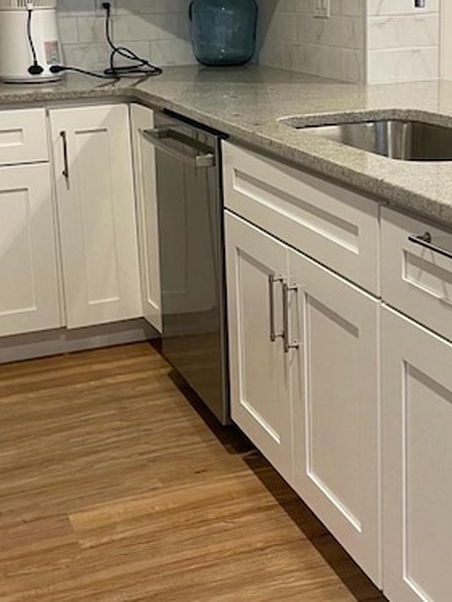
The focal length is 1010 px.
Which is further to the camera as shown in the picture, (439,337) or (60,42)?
(60,42)

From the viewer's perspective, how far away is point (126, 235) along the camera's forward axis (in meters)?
3.38

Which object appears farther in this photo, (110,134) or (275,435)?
(110,134)

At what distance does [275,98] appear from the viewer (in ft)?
8.94

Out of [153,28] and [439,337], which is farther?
[153,28]

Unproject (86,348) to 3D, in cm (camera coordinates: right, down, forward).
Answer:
(-48, 16, 352)

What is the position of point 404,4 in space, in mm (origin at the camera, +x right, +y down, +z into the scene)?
(532, -881, 2911)

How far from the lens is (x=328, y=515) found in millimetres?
2157

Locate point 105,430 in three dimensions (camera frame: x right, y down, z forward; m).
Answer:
(-0.34, 0.36, 2.90)

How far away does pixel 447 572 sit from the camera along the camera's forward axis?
66.2 inches

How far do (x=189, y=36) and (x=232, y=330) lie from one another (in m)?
1.58

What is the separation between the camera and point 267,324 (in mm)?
2358

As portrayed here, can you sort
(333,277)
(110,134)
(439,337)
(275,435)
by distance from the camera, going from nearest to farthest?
(439,337)
(333,277)
(275,435)
(110,134)

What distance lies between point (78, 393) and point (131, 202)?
65 cm

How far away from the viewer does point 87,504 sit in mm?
2521

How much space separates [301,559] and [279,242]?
0.68m

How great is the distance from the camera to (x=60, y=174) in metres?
3.23

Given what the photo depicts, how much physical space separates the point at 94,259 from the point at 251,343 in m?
1.04

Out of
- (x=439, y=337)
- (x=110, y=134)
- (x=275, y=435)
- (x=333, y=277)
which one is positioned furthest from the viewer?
(x=110, y=134)

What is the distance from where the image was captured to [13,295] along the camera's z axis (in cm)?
330

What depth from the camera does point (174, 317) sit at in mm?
3012

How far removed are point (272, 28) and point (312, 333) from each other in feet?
5.76

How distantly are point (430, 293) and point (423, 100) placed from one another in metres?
1.12
